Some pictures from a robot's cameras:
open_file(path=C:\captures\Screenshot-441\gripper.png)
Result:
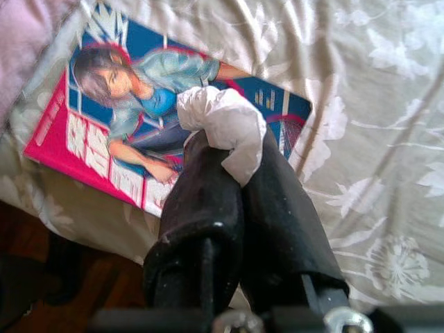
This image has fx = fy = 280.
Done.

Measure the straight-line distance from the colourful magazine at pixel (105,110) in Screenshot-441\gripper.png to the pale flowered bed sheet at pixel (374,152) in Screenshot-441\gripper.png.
approx. 0.246 m

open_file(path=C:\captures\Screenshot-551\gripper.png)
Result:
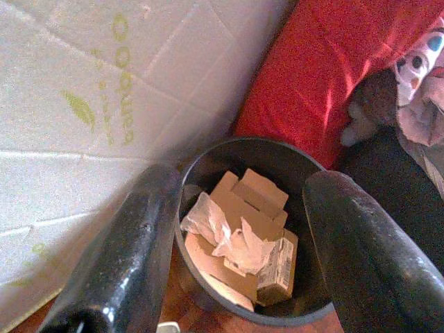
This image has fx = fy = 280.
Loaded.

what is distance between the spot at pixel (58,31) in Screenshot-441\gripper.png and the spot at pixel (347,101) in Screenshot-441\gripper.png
approx. 0.263 m

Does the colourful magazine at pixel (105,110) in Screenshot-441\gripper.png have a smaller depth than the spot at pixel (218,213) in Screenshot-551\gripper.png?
yep

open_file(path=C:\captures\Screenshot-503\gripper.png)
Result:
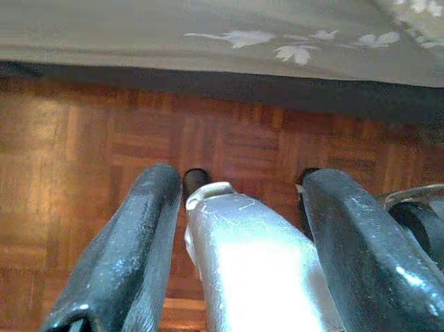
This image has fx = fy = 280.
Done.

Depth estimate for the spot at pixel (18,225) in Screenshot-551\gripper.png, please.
approx. 0.319 m

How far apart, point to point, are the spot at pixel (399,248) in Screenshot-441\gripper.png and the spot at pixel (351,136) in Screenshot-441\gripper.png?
approx. 0.113 m

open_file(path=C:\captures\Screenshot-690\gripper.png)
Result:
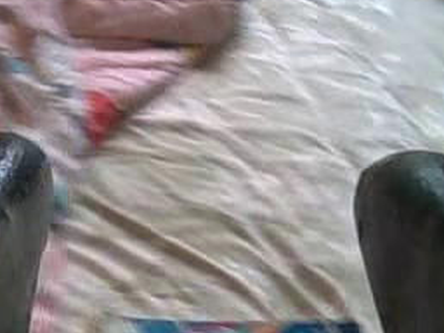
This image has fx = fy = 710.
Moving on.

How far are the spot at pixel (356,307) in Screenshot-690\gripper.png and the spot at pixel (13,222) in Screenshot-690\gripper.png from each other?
approx. 0.545 m

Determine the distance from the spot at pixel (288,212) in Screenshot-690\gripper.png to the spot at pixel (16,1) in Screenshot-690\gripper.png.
approx. 0.352 m

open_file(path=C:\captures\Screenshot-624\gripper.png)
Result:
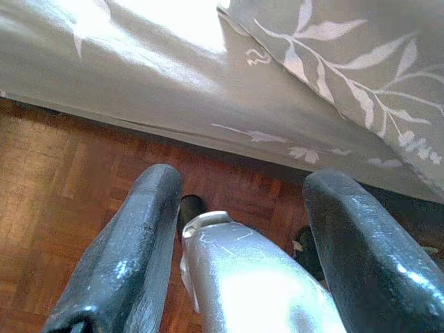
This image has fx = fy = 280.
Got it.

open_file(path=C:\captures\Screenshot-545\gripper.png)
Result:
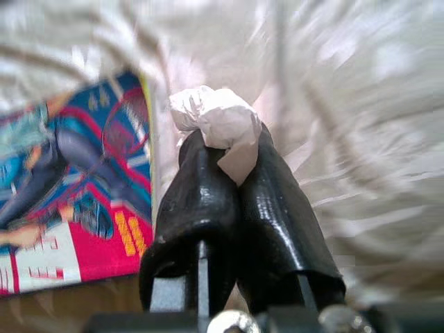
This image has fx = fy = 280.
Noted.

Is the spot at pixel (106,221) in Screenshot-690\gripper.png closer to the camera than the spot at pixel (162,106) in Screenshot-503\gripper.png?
yep

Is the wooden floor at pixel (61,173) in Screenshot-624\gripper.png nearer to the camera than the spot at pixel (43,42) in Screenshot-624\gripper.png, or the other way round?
the spot at pixel (43,42) in Screenshot-624\gripper.png

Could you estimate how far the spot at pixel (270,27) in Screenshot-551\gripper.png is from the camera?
approx. 0.417 m

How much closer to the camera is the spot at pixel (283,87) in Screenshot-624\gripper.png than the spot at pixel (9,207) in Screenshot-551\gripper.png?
0.060 m

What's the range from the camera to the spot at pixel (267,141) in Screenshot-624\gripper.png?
approx. 0.312 m

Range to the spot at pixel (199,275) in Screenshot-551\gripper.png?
approx. 0.347 m

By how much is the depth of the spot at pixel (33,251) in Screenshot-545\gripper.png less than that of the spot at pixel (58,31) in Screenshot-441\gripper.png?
0.054 m

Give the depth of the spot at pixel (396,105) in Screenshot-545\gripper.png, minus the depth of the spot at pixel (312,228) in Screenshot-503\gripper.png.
0.080 m

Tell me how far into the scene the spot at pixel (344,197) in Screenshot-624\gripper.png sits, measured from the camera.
approx. 0.074 m

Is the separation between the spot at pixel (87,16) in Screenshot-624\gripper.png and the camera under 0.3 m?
yep

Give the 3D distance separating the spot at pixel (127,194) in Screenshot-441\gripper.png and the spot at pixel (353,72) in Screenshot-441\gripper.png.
approx. 0.236 m

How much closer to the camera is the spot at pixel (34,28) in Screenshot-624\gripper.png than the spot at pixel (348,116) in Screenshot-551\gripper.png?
0.420 m

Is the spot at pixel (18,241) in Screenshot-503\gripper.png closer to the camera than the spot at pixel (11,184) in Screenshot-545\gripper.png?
nope

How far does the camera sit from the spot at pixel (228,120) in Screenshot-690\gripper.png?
approx. 0.744 m

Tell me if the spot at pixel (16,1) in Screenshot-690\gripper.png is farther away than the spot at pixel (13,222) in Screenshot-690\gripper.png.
yep

